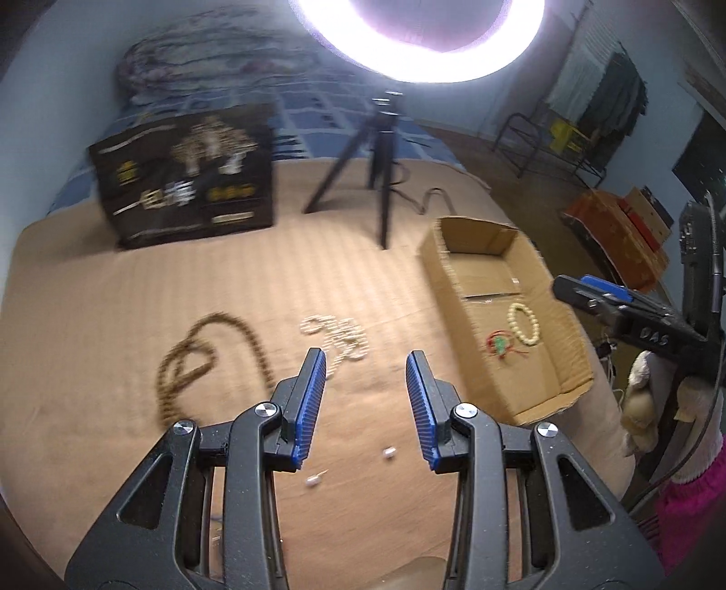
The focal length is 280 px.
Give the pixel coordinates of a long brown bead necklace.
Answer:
[199, 349]

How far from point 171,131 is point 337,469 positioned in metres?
0.376

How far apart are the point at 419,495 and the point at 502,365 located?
178 millimetres

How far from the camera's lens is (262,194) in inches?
12.38

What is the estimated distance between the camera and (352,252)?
359 millimetres

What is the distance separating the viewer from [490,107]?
1.629 metres

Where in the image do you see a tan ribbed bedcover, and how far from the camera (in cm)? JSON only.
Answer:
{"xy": [135, 317], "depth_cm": 23.2}

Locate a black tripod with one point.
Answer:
(379, 167)

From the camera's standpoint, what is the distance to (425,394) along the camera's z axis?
3.51 inches

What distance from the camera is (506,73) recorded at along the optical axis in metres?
1.380

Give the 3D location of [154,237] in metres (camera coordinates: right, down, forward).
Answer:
(-0.273, -0.064, 0.287)

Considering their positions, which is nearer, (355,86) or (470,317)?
(470,317)

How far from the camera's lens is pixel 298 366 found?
25.6cm

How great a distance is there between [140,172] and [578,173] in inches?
140.86

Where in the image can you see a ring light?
[418, 41]

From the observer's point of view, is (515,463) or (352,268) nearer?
(515,463)

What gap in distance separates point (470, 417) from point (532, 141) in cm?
201.7

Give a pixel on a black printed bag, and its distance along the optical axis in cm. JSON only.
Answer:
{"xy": [186, 181], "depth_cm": 26.5}

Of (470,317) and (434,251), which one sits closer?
(470,317)

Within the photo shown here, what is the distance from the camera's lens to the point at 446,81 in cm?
24.1

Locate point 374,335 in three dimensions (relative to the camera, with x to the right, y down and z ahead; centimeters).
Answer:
(1.1, 5.2, 29.5)

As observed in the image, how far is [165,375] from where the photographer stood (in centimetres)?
21.1
